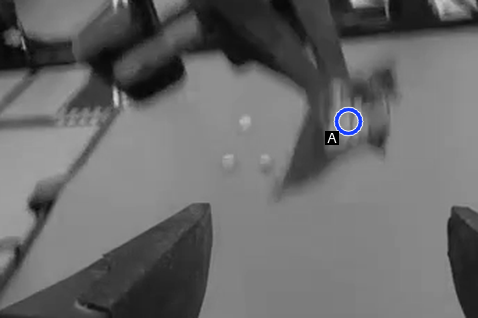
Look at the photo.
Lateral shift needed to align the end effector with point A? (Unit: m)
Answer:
That's 0.012 m to the right.
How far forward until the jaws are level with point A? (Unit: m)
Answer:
Looks like 0.076 m.
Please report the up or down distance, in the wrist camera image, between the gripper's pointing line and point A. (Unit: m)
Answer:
0.001 m up in the tool frame.
